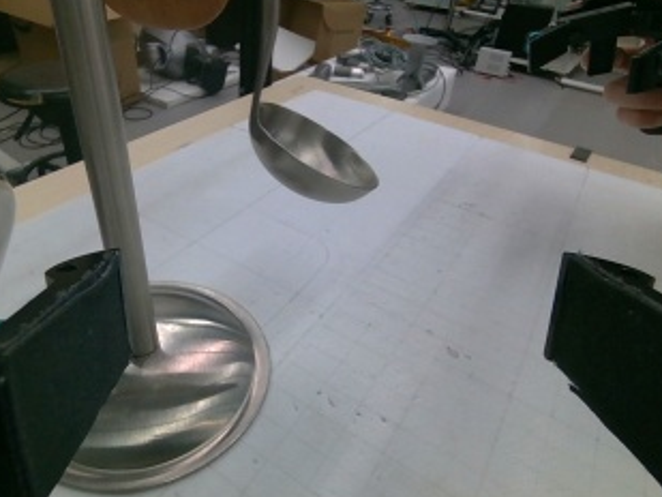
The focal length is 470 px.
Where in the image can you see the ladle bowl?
(316, 159)

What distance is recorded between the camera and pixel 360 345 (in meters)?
0.305

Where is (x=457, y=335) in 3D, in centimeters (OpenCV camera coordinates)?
(8.5, 5.9, 32.4)

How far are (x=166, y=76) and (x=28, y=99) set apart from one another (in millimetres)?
1387

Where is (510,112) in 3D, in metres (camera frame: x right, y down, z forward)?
(0.985, -0.751, 2.647)

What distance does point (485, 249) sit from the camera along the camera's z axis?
1.346 feet

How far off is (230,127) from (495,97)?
2.633m

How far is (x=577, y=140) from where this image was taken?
2.408 m

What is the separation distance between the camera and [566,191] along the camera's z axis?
51.9 cm

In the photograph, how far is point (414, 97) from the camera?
2064 mm

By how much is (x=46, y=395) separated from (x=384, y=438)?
22.0 cm

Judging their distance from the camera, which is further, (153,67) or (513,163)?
(153,67)

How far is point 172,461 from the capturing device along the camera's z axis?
0.729ft

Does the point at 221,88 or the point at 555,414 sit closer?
the point at 555,414

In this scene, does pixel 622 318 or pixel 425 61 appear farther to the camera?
pixel 425 61

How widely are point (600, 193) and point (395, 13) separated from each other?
4669mm

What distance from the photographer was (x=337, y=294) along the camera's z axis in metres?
0.342

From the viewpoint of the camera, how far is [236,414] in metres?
0.249
